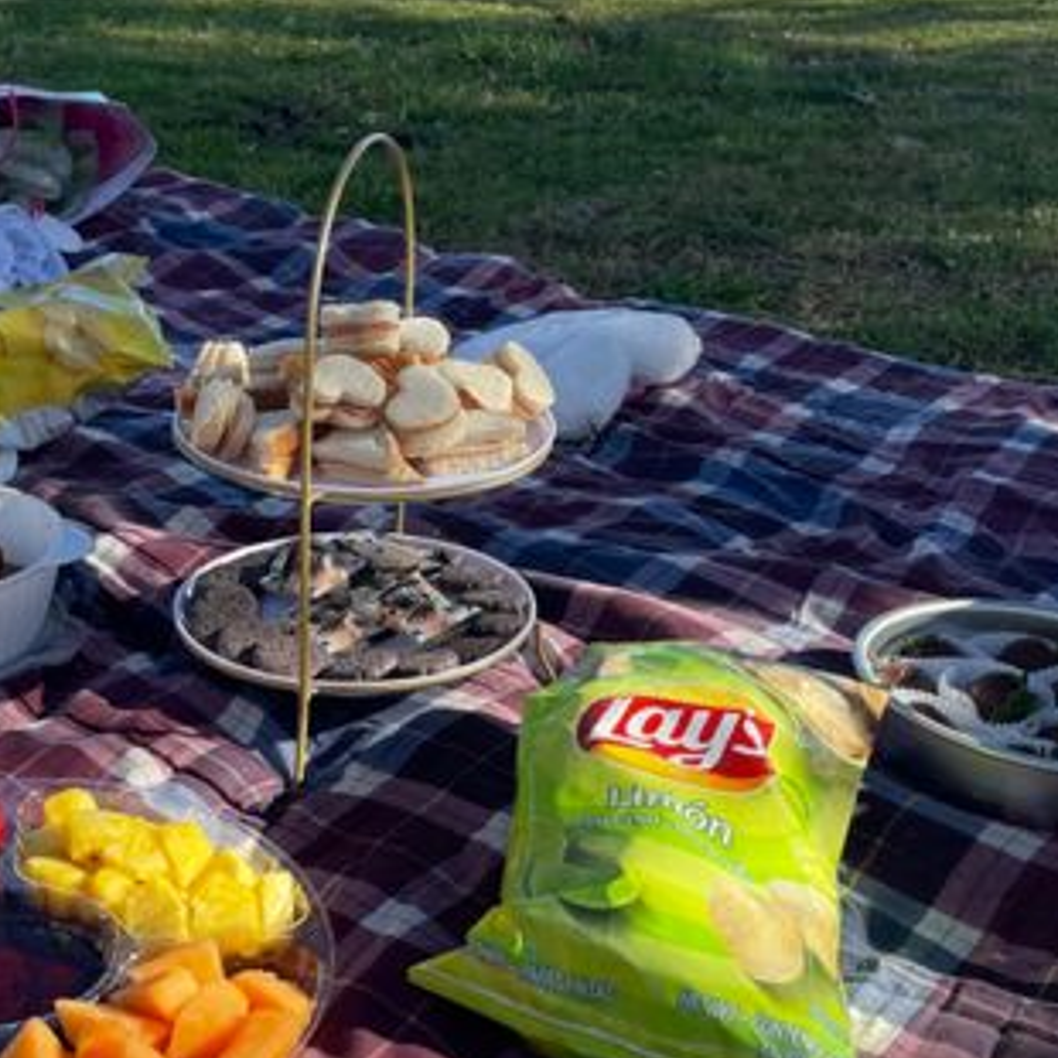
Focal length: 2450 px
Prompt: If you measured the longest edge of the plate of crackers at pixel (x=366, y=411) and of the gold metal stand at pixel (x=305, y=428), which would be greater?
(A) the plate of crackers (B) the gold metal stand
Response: B

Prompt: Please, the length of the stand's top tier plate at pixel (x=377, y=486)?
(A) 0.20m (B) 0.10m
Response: A

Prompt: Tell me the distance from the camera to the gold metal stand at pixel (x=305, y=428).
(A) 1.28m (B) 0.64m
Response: A

